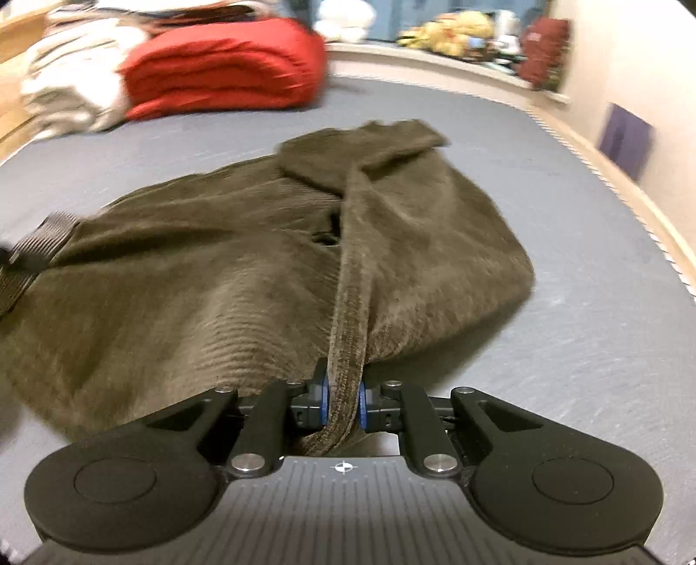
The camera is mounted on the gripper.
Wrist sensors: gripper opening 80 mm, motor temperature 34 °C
Question: distance camera pixel (558, 283)
Report lengths in meters.
Answer: Its depth is about 0.357 metres.

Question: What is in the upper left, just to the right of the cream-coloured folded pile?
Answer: It is a thick, folded piece of red cloth, like a blanket.

Question: Looking at this photo, what's the depth of the folded red blanket at (226, 65)? Report lengths in meters.
Answer: It's 0.605 metres away.

Question: Tell me the distance from the viewpoint to pixel (235, 127). Report lengths in meters.
Answer: I'd say 0.645 metres.

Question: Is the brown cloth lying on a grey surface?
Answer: Yes, it is.

Question: Can you see whether pixel (167, 456) or pixel (195, 102) is farther from the camera?
Answer: I think pixel (195, 102).

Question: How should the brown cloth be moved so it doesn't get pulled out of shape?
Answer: Lift it slowly and gently, without tugging.

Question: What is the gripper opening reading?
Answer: 80 mm

